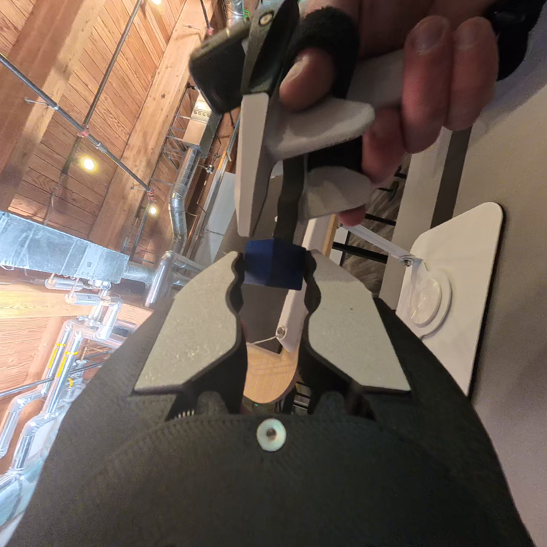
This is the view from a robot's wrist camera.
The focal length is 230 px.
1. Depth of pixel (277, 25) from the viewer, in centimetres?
10.7 centimetres
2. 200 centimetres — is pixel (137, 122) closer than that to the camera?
no
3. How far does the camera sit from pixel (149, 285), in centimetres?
310.7 centimetres
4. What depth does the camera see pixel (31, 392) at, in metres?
2.346 metres
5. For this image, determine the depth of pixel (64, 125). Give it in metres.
2.275 metres
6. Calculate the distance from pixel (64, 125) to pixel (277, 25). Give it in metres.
3.270 metres
